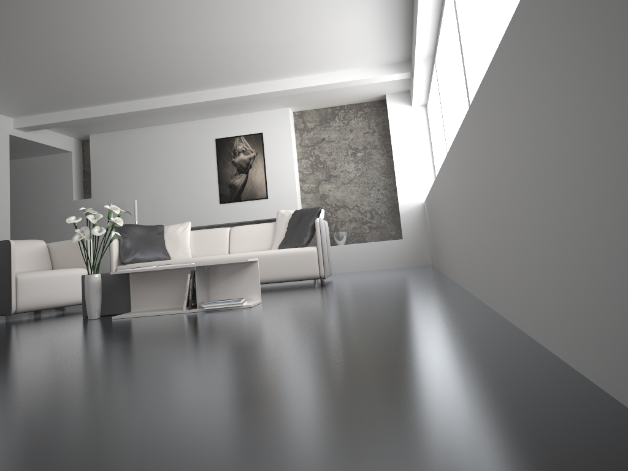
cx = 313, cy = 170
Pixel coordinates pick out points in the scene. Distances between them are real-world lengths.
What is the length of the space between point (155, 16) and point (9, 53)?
5.40ft

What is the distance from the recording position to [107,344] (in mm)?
2404

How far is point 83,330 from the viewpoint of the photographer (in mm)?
3116

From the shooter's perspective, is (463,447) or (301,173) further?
(301,173)

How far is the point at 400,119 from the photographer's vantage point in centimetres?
782

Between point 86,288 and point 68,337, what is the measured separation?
1.04 metres

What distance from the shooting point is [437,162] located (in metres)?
7.58

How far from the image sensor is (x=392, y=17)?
5.26 m

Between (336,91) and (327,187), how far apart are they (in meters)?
1.51

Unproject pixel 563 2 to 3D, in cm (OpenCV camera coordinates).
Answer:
(47, -31, 101)

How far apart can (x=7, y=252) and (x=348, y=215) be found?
471 centimetres

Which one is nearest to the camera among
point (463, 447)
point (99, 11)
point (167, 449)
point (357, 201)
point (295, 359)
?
point (463, 447)

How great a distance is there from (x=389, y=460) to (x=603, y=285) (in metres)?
0.50

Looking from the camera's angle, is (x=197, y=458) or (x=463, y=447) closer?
(x=463, y=447)

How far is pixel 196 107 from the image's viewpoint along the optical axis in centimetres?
713

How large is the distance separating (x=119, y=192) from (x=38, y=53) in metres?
3.44

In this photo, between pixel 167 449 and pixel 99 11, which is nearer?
pixel 167 449

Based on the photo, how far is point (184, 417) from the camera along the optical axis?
1127 mm

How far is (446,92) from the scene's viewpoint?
5.66 metres

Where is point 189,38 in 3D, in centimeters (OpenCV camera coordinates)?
(-122, -130, 531)

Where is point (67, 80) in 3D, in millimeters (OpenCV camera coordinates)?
(-2791, -1021, 6122)

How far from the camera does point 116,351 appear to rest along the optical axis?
2.17 meters

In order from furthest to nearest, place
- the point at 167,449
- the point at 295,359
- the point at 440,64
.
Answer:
1. the point at 440,64
2. the point at 295,359
3. the point at 167,449
